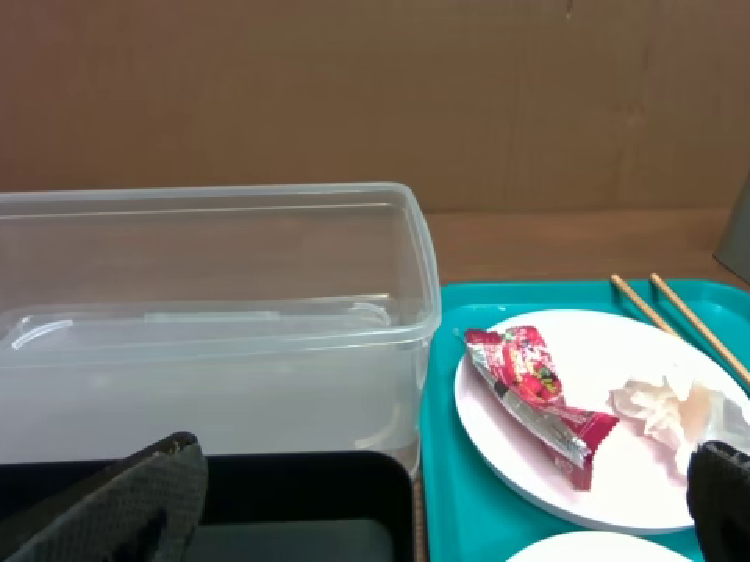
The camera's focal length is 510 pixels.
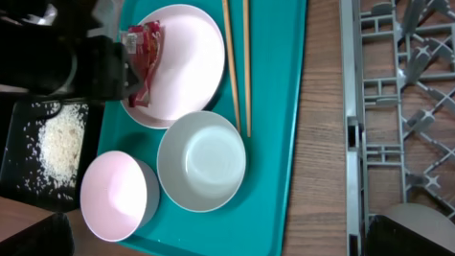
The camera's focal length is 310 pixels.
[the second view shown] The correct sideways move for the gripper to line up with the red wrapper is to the left.
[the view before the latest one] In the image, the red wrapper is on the right.
